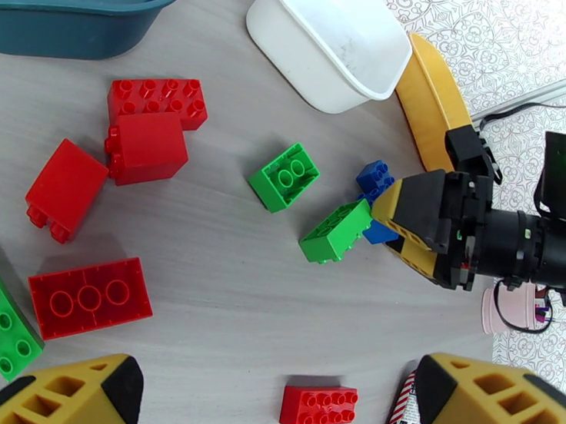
**Would nudging the camera leftward bring the yellow bin @ (427, 91) closer to the middle of the view?**
no

**Which direction, right or left, do you sweep the green lego @ (334, 237) to get it farther from the gripper, as the camera sees it?**
right

